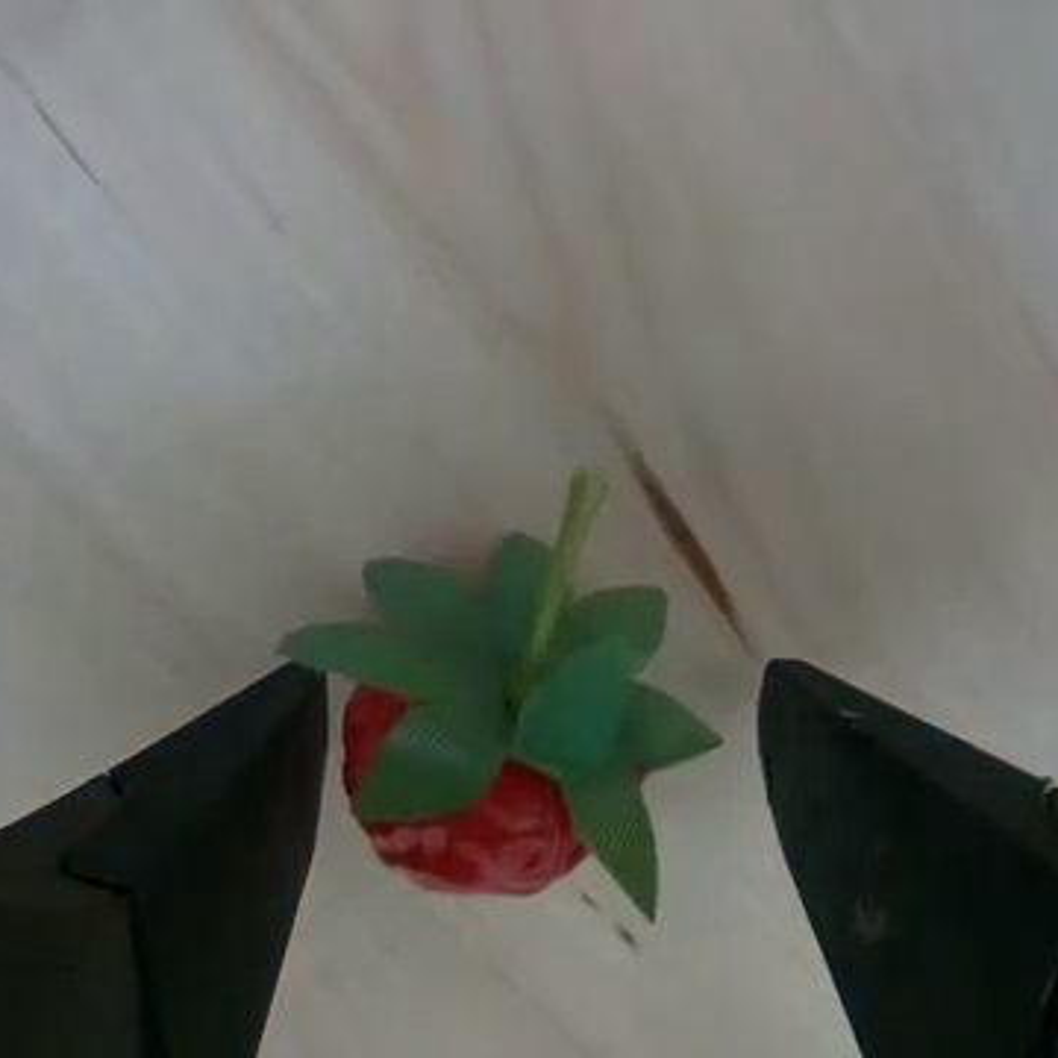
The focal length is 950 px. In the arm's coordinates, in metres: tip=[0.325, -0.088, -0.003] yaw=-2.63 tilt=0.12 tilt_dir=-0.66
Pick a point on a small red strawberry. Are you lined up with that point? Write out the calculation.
Small red strawberry: at (509, 730)
Going straight down, the gripper lands at: (552, 704)
Offset right in the picture ≈ -0.005 m
Offset up in the picture ≈ 0.002 m
Picture right, in the arm's axes = (cos(yaw), sin(yaw)) = (cos(-2.63), sin(-2.63)) = (-0.872, -0.490)
Picture up, in the arm's axes = (-sin(yaw), cos(yaw)) = (0.490, -0.872)
Move = offset right × picture right + offset up × picture up = -0.005 × (-0.872, -0.490) + 0.002 × (0.490, -0.872) = (0.005, 0.001) m
New position = tip + move = (0.325, -0.088) + (0.005, 0.001) = (0.330, -0.087) m
Length of the move = √(0.005² + 0.001²) = 0.005 m
Lined up (within 0.02 m)? 0.005 < 0.02, so yes
